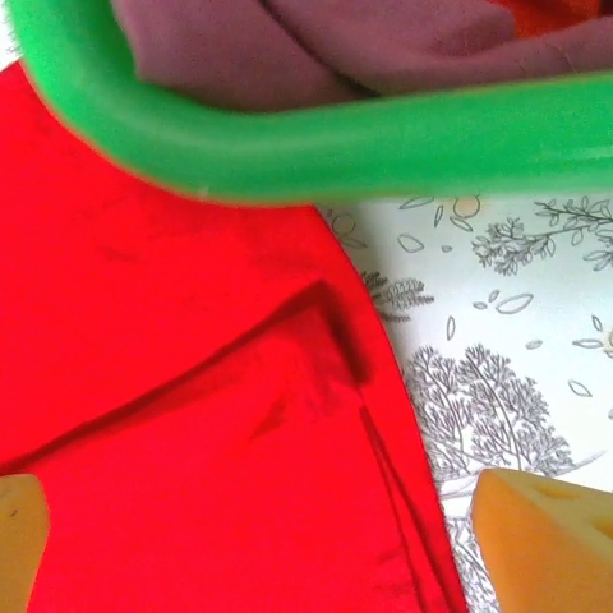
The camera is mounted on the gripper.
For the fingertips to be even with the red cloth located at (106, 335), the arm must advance 11 centimetres.
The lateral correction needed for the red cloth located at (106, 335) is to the left.
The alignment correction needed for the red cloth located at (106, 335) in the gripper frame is 6 centimetres left and 3 centimetres down.
